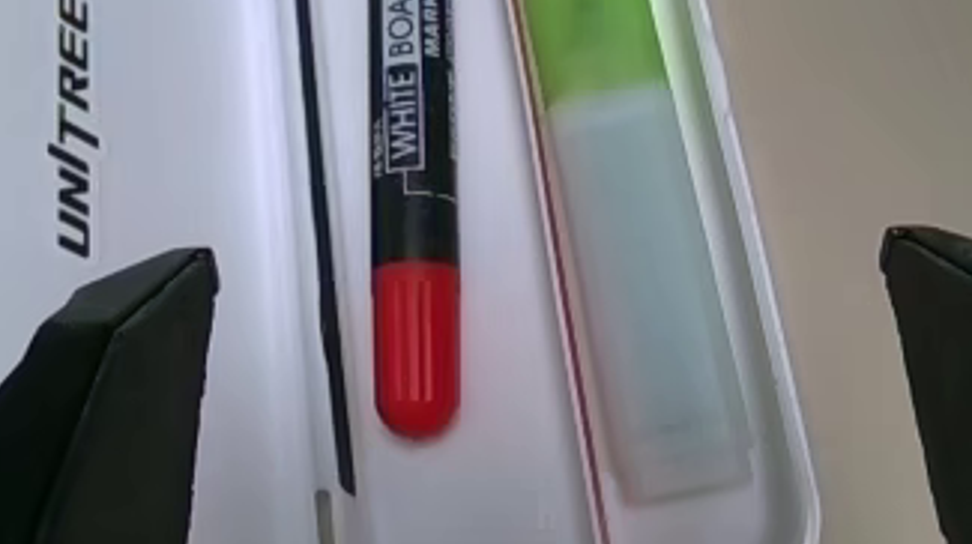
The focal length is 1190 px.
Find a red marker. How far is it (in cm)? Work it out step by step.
Location: (417, 186)
Edges: (369, 156), (452, 154)
Span in pixels = √((452 - 369)² + (156 - 154)²) = 83 px
Actual span ≈ 1.7 cm
Depth = focal length · actual span / span in pixels = 1190 · 1.7 / 83 = 24.4 cm
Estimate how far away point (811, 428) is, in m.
0.215
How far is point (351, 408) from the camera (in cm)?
23.3
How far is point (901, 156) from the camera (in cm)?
22.7
